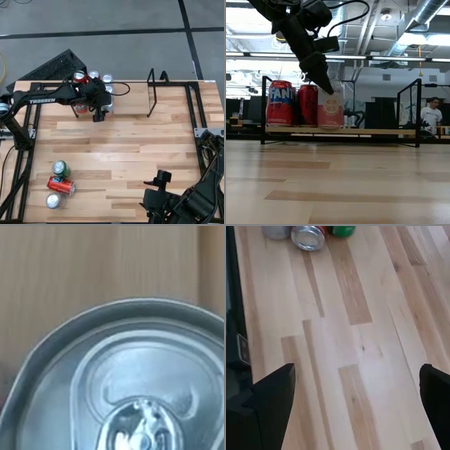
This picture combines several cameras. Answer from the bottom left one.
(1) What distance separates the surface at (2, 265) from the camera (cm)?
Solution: 26.8
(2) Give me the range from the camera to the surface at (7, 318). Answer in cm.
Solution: 25.6
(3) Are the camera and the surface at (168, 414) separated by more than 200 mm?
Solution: No.
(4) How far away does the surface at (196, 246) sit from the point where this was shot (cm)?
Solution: 23.5
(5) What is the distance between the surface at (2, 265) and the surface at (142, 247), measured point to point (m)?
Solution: 0.086
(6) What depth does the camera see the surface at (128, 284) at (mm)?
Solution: 236
